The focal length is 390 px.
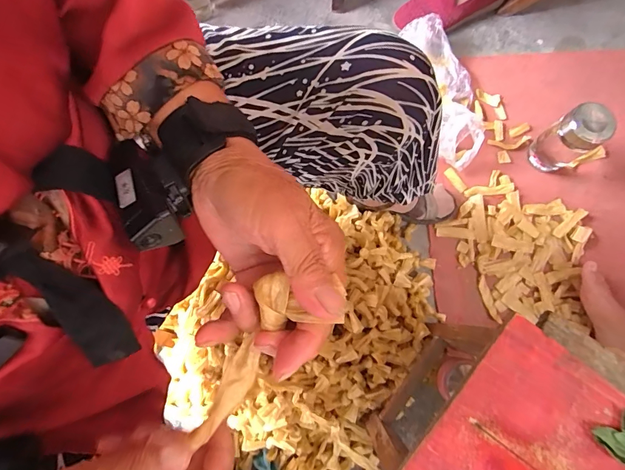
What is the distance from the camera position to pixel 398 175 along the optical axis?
1.530ft

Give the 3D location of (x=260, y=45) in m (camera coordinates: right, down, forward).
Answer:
(-0.045, -0.163, 0.326)

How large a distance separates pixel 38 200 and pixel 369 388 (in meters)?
0.569

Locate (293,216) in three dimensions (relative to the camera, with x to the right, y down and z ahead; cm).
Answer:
(-0.9, -0.9, 19.2)

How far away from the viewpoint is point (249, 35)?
1.093 feet

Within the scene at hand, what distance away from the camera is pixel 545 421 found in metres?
0.294

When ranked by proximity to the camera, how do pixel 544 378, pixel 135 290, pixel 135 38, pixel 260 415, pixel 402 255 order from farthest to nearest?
pixel 402 255 → pixel 260 415 → pixel 544 378 → pixel 135 290 → pixel 135 38

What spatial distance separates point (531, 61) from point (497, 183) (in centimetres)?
29.6

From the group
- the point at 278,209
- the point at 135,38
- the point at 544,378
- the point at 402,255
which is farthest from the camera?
the point at 402,255

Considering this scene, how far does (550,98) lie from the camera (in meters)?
0.828

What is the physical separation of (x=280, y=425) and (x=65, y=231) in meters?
0.495

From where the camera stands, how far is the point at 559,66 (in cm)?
82.3

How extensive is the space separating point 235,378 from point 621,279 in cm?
81.6

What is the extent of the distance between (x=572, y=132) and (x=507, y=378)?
0.554 m

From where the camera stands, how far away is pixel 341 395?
0.645 metres

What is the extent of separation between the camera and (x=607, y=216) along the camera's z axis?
30.15 inches

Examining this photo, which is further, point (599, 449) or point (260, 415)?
point (260, 415)

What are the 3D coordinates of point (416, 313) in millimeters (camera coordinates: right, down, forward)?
(190, 142, 710)

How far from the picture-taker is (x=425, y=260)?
73.4 centimetres

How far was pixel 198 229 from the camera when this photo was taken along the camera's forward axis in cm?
33.0

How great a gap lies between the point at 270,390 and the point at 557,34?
3.128 feet

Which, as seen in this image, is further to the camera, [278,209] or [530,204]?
[530,204]

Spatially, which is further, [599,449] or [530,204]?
[530,204]
